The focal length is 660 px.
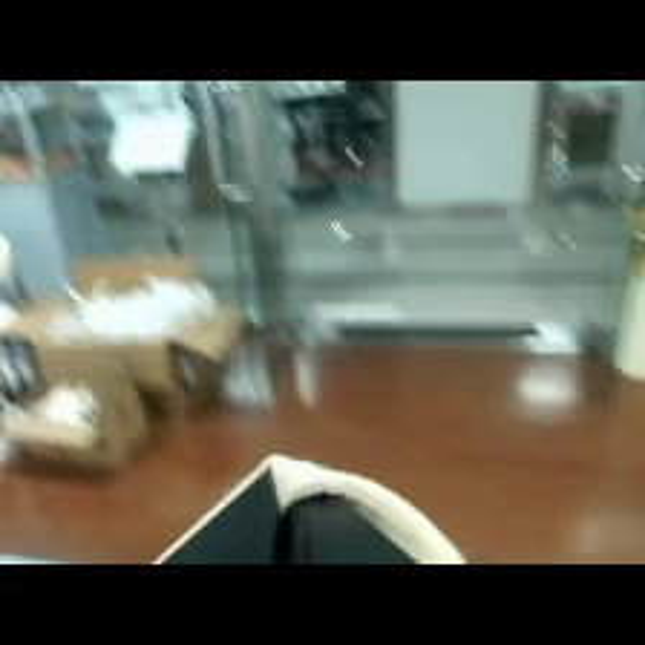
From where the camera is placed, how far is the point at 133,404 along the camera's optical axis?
2213mm

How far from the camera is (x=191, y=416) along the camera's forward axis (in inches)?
88.81

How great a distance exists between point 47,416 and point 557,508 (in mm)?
1522

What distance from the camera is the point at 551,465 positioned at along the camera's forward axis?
1843 millimetres

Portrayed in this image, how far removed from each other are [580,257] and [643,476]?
62.23 inches

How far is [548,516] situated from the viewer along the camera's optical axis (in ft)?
5.443

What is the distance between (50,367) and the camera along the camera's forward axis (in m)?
2.138

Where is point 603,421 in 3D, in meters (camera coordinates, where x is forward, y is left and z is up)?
(2.001, -0.977, -0.192)

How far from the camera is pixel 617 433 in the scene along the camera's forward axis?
194.9cm

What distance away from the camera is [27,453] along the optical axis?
2125 millimetres

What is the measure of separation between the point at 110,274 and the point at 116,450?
2.512ft

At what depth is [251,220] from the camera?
323.5 cm

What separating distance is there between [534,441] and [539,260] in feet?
4.843

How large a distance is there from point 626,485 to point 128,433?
1.499 meters

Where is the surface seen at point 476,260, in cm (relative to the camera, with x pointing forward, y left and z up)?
(324.5, -96.6, 48.1)

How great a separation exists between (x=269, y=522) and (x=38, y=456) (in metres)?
2.126

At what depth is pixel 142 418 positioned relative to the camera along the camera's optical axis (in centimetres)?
225.5

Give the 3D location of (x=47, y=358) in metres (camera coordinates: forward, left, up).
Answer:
(2.123, 0.748, 0.000)
